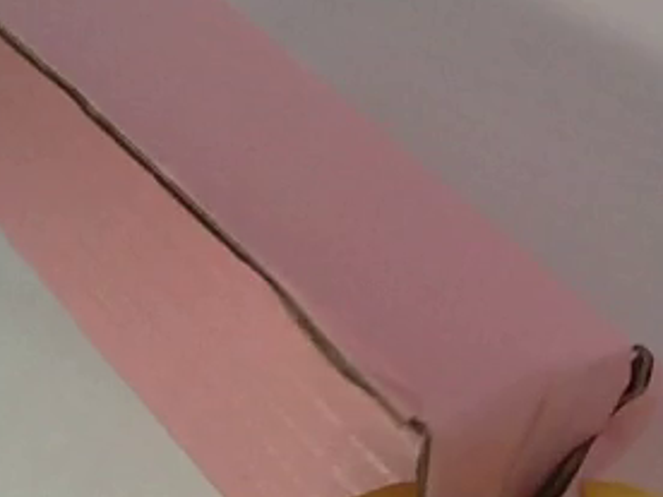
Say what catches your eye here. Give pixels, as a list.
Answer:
- paper box (210, 190)

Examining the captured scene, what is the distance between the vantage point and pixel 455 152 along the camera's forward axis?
0.23 meters

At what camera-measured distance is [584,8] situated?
22.6 centimetres

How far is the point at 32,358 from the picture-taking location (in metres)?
0.25

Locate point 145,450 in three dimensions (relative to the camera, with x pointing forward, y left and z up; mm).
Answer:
(226, 41, -45)

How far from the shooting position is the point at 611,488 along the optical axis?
86mm

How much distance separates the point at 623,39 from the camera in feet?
0.72

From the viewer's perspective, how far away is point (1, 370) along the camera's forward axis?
0.813 feet

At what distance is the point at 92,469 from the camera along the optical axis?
229mm

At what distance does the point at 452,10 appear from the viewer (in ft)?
0.79

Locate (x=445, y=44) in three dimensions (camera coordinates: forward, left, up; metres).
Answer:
(0.237, -0.029, 0.052)
